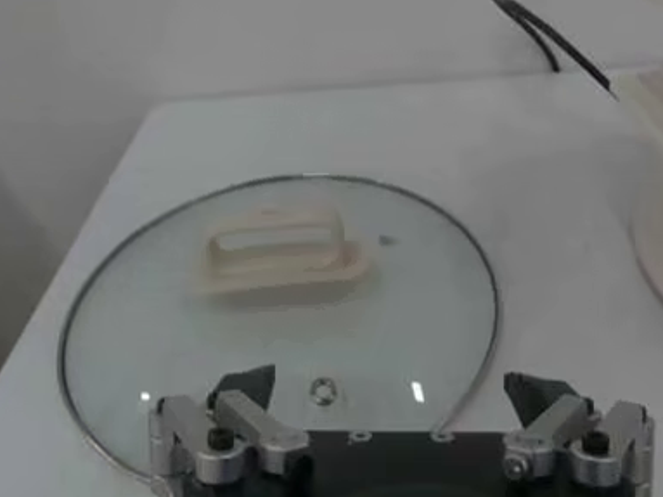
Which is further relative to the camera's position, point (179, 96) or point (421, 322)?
point (179, 96)

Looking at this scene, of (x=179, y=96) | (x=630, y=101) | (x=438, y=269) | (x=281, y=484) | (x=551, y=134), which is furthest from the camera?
(x=179, y=96)

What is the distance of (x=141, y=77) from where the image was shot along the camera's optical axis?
0.62 metres

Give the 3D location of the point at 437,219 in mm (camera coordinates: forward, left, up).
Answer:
(430, -81, 22)

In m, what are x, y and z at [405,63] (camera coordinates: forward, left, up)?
(0.618, -0.082, 0.203)

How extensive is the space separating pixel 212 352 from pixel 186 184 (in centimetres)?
20.5

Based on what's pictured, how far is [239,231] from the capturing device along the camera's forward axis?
35.2 cm

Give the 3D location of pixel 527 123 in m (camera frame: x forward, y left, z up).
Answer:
(0.536, -0.188, 0.120)

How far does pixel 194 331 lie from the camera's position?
366 millimetres

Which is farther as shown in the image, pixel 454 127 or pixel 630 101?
pixel 454 127

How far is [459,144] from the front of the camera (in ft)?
1.70

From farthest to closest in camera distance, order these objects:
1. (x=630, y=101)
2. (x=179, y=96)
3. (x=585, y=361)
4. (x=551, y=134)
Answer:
1. (x=179, y=96)
2. (x=551, y=134)
3. (x=585, y=361)
4. (x=630, y=101)

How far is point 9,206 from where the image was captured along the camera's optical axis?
2.365 ft

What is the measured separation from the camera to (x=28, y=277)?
791mm

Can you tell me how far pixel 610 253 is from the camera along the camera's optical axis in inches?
15.37

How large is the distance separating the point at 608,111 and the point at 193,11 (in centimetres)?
42.7

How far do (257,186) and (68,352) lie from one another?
0.649ft

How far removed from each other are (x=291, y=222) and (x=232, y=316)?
0.244ft

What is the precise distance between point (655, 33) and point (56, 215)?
2.428 ft

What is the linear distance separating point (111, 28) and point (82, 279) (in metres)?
0.30

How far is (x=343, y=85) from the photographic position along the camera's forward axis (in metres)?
0.63

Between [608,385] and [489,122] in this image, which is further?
[489,122]

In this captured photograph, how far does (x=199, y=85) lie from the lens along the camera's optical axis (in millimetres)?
632
